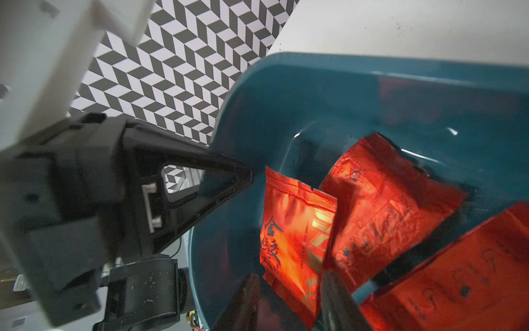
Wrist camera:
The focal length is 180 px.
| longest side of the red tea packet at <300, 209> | 9 cm |
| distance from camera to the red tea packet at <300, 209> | 12 cm |
